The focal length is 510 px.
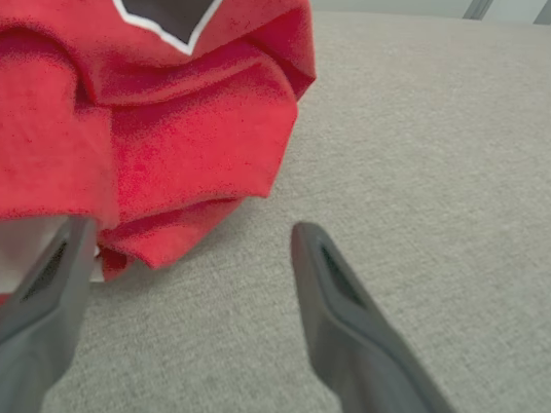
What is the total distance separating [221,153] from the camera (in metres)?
0.161

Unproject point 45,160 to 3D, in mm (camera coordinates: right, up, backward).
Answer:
(-47, 9, -98)

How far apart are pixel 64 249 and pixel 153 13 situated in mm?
66

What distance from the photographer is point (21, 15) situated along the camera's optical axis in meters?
0.096

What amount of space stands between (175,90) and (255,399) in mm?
93

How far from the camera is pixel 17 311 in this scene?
0.072m

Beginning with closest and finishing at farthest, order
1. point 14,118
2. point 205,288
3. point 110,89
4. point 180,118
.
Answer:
point 14,118 < point 110,89 < point 180,118 < point 205,288

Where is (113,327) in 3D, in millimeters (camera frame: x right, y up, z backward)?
(-51, -38, -152)

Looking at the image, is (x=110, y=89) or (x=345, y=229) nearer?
(x=110, y=89)

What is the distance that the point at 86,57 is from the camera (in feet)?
0.357

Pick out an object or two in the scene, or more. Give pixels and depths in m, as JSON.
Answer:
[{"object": "grey seat", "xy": [520, 254], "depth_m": 0.250}]

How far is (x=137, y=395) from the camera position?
14.0cm

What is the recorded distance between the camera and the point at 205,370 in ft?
0.498

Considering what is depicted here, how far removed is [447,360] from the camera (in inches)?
7.27

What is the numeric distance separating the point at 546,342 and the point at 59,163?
19.5 cm

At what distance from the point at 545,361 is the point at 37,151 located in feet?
0.636

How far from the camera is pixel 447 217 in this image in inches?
9.92

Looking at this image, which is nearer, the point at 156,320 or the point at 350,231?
the point at 156,320
